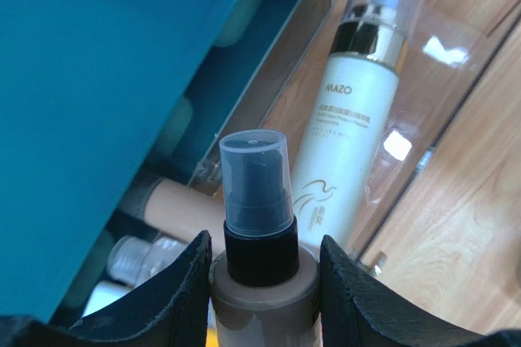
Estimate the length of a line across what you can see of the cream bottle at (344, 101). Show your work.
Physical size ≈ 4.1 cm
Edges: (318, 93), (388, 116)
Apparent size = √((388 - 318)² + (116 - 93)²) = 74 px
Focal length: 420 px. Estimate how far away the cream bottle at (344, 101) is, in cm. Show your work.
Depth = focal length × physical size / apparent size = 420 × 4.1 / 74 = 23.3 cm
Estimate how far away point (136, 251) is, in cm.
25.6
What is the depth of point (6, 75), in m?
0.224
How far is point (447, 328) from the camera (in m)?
0.073
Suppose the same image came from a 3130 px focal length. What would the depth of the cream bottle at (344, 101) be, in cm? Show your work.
Depth = focal length × physical size / apparent size = 3130 × 4.1 / 74 = 173.4 cm
